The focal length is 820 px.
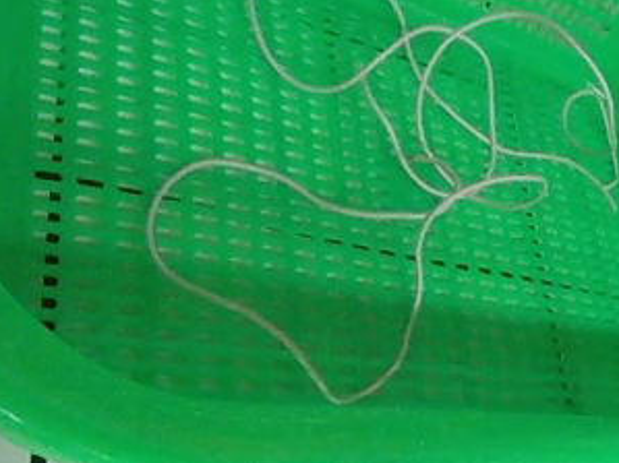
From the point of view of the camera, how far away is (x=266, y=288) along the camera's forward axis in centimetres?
26.8

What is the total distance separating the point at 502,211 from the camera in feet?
1.132

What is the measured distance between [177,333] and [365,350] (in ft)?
0.215

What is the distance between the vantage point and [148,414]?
0.134 meters

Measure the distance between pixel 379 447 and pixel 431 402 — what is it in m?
0.136

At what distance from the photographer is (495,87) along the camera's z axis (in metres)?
0.381

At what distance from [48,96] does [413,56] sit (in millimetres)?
159

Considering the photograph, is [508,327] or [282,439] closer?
[282,439]

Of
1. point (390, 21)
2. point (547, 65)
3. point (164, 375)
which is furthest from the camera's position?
point (547, 65)

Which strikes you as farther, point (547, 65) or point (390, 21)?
point (547, 65)

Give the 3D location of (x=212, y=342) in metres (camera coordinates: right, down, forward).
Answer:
(-0.028, 0.033, 0.250)

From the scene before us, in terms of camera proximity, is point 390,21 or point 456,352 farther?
point 390,21

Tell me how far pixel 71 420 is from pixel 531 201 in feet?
0.883

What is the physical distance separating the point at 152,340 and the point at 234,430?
0.108 meters

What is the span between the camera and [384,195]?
1.029 feet

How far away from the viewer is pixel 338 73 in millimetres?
332

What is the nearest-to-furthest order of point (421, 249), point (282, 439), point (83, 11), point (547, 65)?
point (282, 439) → point (83, 11) → point (421, 249) → point (547, 65)

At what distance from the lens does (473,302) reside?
0.312m

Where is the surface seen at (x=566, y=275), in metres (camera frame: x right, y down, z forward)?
(0.113, 0.019, 0.348)

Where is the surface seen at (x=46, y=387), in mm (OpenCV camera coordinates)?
(-39, 23, 128)

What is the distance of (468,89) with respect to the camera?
0.369 metres

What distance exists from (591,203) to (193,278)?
21.3 centimetres

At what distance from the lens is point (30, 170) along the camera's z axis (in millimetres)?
248
